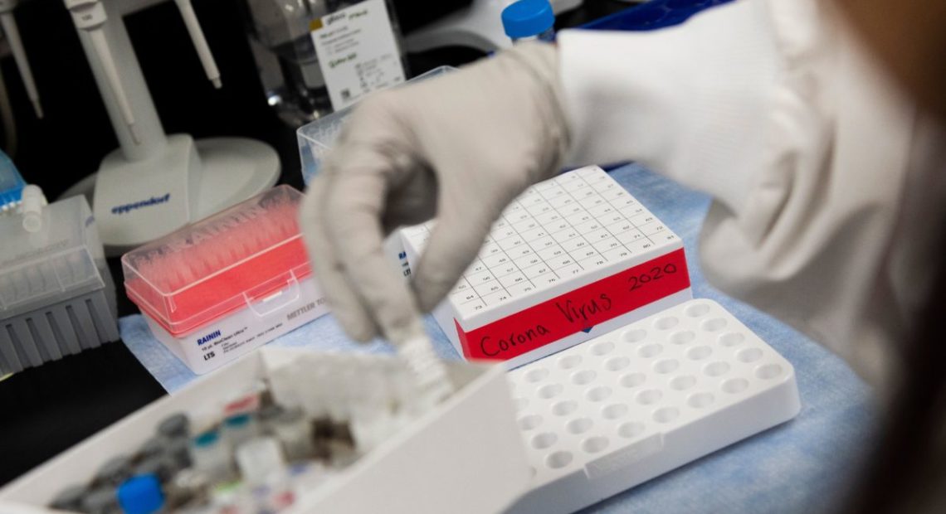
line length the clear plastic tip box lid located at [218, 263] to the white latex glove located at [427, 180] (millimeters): 249
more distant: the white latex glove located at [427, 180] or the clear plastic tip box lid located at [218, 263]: clear plastic tip box lid
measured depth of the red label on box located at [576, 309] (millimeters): 852
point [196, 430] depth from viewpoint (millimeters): 679
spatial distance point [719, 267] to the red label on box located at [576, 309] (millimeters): 150
